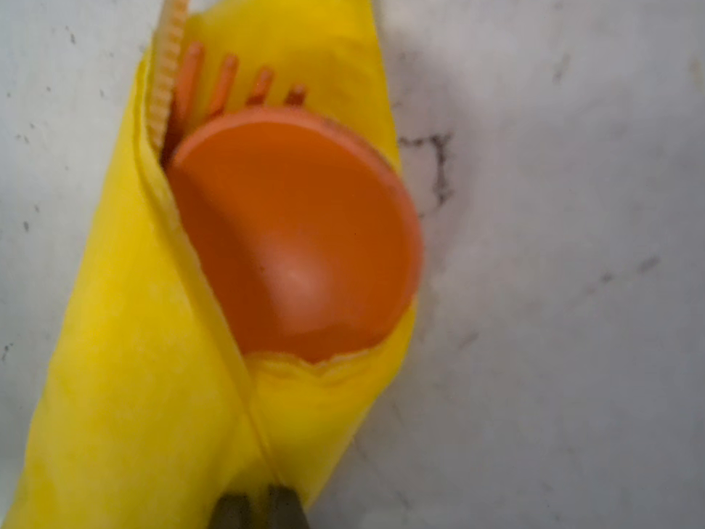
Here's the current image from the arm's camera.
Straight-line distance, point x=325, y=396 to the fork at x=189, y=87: 4.9 cm.
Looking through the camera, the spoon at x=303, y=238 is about 7.7 cm away.
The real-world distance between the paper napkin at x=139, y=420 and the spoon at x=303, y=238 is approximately 3.8 cm.
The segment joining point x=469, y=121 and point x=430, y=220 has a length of 1.5 cm.
